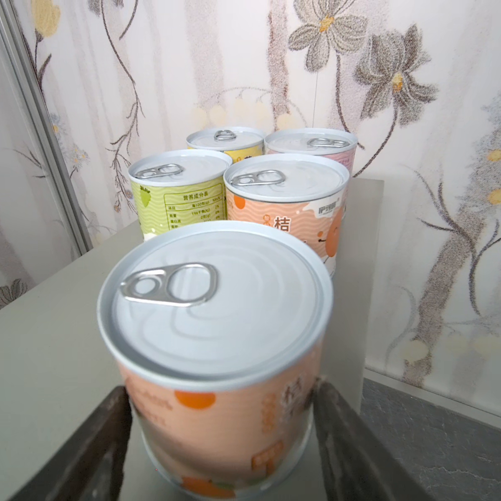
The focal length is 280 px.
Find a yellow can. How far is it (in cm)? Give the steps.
Pixel: (240, 141)
Edges: (187, 144), (263, 144)
Size in pixels = 263 - 187 = 76 px
Physical size: about 6.8 cm
Depth = focal length * physical size / size in pixels = 280 * 6.8 / 76 = 25.1 cm
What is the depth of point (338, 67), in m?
0.37
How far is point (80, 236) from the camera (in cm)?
79.0
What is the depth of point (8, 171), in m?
0.62
